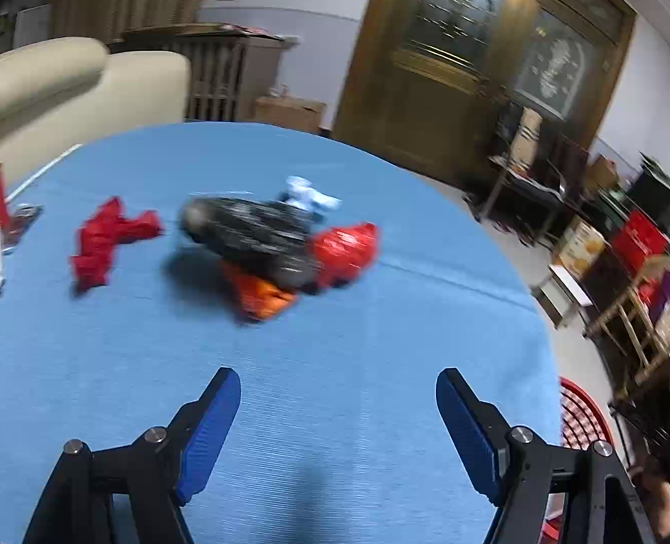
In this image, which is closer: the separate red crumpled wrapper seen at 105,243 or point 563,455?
I'd say point 563,455.
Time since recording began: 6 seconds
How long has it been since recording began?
It has been 6 seconds since recording began.
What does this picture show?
It shows a robot gripper above a blue-covered table with several crumpled, colourful items on it, in a furnished room.
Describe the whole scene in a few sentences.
A table covered with a blue cloth fills most of the view, with crumpled red, black, orange and pale blue items lying on it. Two dark gripper fingers with blue pads reach in from the bottom edge. Behind the table are a cream sofa, a brown door with decorated glass panels, and chairs and boxes along the right side.
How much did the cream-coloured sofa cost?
The photo doesn't show what the sofa cost, so I can't tell.
